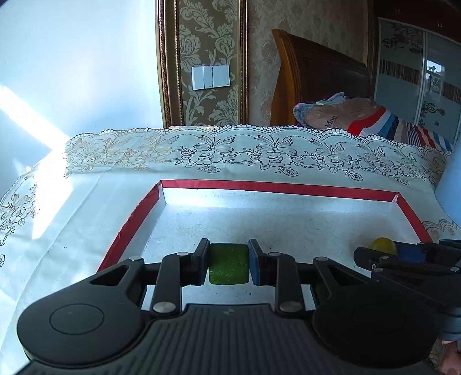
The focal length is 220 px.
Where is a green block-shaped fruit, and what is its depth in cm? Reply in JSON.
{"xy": [228, 264], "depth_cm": 12.6}
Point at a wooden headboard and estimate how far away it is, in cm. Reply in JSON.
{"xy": [317, 78], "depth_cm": 108.3}
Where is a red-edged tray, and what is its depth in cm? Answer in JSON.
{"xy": [276, 187], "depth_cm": 24.2}
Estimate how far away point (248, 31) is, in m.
0.780
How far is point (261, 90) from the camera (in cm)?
100.1
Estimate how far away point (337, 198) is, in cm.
23.5
